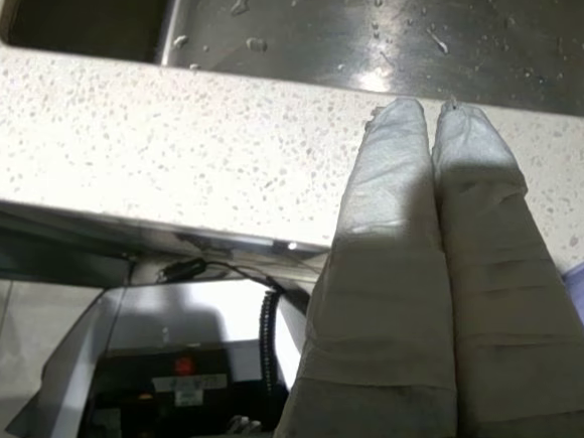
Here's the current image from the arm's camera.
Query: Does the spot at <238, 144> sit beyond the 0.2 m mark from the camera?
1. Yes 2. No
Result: 1.
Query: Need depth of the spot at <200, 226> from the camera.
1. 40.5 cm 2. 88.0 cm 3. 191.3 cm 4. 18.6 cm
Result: 1.
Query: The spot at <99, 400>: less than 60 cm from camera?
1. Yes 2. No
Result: 2.
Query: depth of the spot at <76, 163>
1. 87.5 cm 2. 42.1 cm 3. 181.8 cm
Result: 2.
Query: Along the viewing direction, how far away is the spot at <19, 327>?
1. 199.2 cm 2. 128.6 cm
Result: 2.
